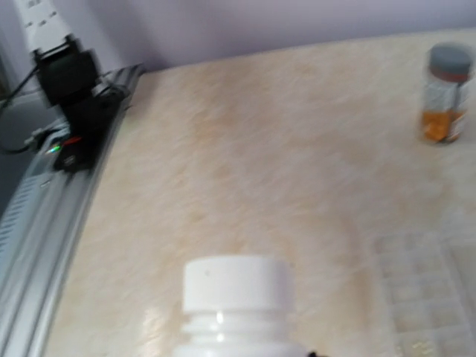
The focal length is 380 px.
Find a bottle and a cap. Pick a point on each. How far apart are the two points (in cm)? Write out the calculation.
Bottle: pixel (450, 66), depth ≈ 35.8 cm
Cap: pixel (232, 282), depth ≈ 8.2 cm
Difference across the image ≈ 26.8 cm
Depth difference = 35.8 - 8.2 = 27.6 cm
Total distance = √(difference across the image² + depth difference²) = √(26.8² + 27.6²) = 38.5 cm
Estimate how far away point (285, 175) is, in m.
0.43
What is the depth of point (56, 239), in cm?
41.8
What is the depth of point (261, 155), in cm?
46.9
